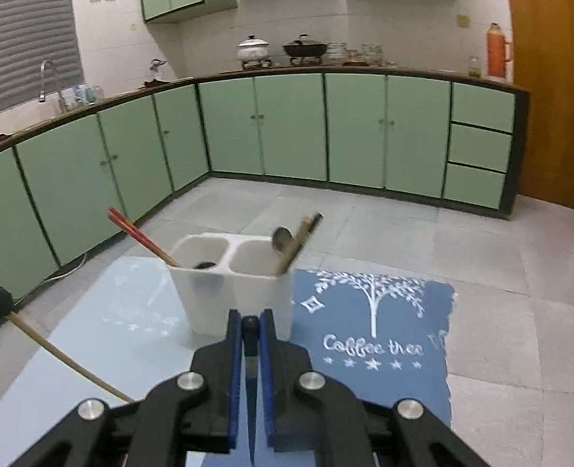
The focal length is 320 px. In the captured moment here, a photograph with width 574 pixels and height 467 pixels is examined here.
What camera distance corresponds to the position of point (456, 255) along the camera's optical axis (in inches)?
54.19

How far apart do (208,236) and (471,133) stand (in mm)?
1652

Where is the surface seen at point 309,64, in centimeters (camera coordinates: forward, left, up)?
(190.3, -17.4, 112.0)

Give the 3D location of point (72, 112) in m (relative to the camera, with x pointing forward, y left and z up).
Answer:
(1.247, 1.057, 0.626)

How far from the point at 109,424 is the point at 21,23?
2348 millimetres

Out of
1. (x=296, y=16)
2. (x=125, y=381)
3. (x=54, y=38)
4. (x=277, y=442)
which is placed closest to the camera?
(x=277, y=442)

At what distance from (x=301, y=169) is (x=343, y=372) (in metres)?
1.824

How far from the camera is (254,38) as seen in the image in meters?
1.977

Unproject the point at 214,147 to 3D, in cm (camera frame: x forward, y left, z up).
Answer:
(228.1, 53.3, 64.5)

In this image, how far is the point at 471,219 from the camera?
165.0 centimetres

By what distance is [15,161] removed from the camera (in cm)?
102.5

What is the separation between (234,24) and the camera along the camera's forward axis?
220.2 cm

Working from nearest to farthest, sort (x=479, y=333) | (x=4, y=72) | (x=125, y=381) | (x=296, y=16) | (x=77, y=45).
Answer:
(x=125, y=381), (x=479, y=333), (x=4, y=72), (x=77, y=45), (x=296, y=16)

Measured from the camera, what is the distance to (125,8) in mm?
1799

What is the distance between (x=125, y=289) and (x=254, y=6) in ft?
8.064

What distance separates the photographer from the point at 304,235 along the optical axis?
272 mm

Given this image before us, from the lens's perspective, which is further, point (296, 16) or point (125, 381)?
point (296, 16)

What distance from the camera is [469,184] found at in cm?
162.6

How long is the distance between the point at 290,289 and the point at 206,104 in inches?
82.25

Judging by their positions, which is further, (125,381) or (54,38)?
(54,38)

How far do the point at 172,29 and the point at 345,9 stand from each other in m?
1.539

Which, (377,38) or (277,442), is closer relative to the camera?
(277,442)

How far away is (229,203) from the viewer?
1985 mm
